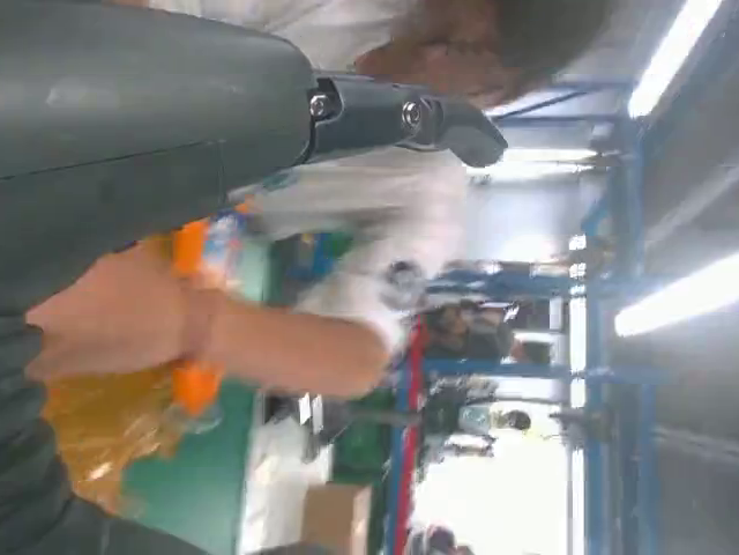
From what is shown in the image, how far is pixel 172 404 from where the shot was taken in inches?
23.31

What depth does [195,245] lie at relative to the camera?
484mm

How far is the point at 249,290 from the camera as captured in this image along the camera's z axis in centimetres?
79.7

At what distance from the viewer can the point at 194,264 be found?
1.589 ft
